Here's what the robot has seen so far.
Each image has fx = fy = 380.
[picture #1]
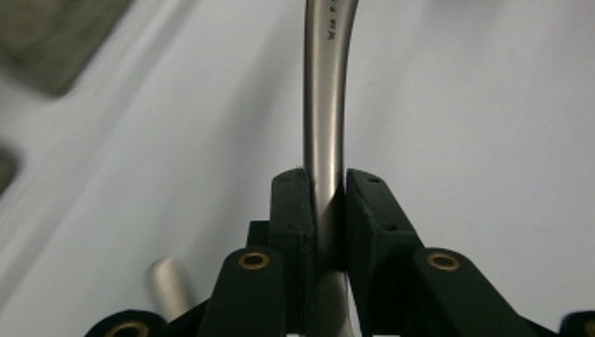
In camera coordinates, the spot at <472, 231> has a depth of 0.17 metres.
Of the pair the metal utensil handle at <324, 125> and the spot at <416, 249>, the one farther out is the metal utensil handle at <324, 125>.
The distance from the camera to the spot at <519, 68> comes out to 0.21 metres.
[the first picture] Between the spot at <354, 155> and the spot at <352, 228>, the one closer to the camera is the spot at <352, 228>.
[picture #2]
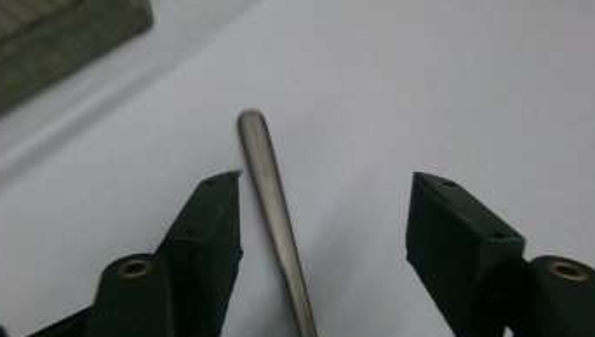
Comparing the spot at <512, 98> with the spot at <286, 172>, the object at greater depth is the spot at <512, 98>.
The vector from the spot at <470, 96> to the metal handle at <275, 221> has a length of 0.13 metres.
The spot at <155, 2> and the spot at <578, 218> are 0.25 metres apart.
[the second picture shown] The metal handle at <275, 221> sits 0.15 metres from the camera.
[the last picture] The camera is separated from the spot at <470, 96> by 0.21 metres.
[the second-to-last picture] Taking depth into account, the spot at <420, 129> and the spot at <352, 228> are 0.12 metres apart.
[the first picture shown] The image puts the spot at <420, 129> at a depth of 0.19 metres.
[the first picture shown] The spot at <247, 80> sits 0.20 metres from the camera.
